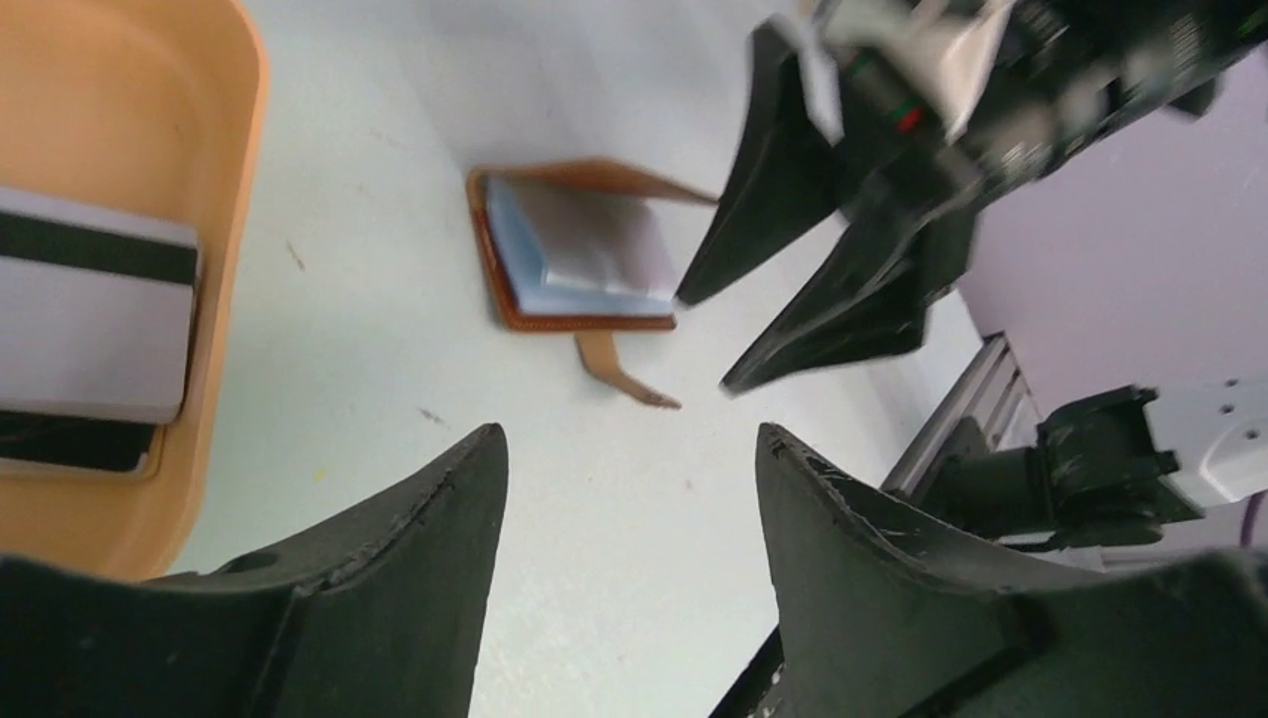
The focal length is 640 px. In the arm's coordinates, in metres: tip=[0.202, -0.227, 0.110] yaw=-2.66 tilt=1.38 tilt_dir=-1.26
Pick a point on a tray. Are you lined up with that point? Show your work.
Tray: at (133, 75)
Going straight down, the gripper lands at: (427, 511)
Offset right in the picture ≈ -0.116 m
Offset up in the picture ≈ 0.114 m
Picture right, in the arm's axes = (cos(yaw), sin(yaw)) = (cos(-2.66), sin(-2.66)) = (-0.886, -0.463)
Picture up, in the arm's axes = (-sin(yaw), cos(yaw)) = (0.463, -0.886)
Move = offset right × picture right + offset up × picture up = -0.116 × (-0.886, -0.463) + 0.114 × (0.463, -0.886) = (0.156, -0.047) m
Target = tip + move = (0.202, -0.227) + (0.156, -0.047) = (0.358, -0.274) m
Distance to move = √(0.156² + (-0.047)²) = 0.163 m
Lined up (within 0.02 m)? 0.163 ≥ 0.02, so no
